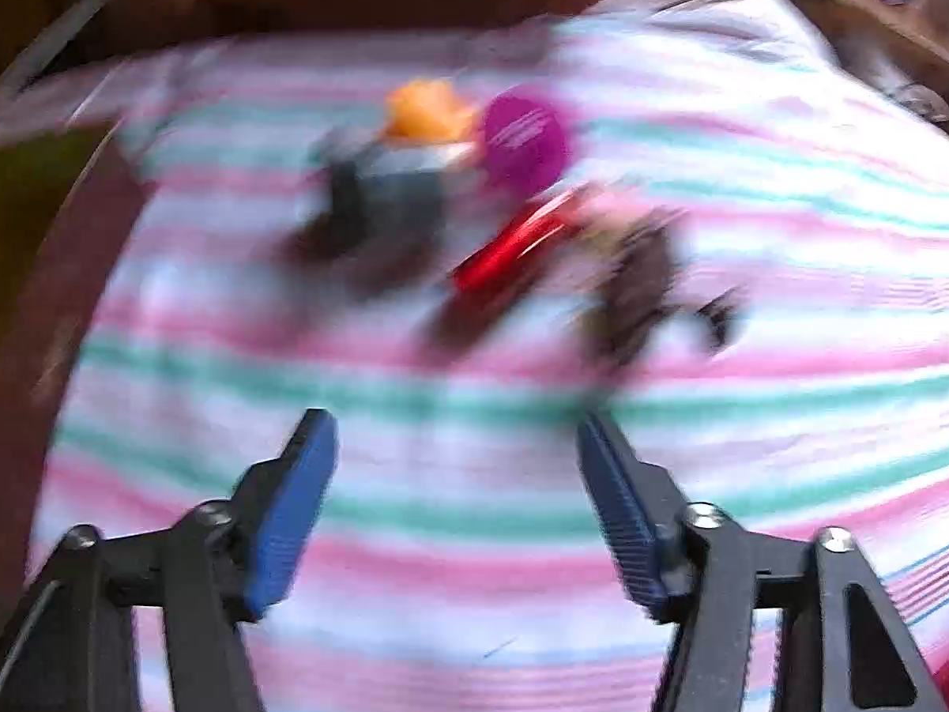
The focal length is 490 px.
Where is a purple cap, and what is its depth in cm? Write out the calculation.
Location: (527, 145)
Endpoints: (484, 161), (564, 121)
Span in pixels = √((564 − 484)² + (161 − 121)²) = 89 px
Real span ≈ 4.6 cm
Depth = focal length × real span / span in pixels = 490 × 4.6 / 89 = 25.3 cm
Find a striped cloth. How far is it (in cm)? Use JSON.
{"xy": [457, 615], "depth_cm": 14.3}
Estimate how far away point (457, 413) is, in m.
0.189
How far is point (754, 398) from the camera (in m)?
0.189
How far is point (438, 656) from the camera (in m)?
0.134
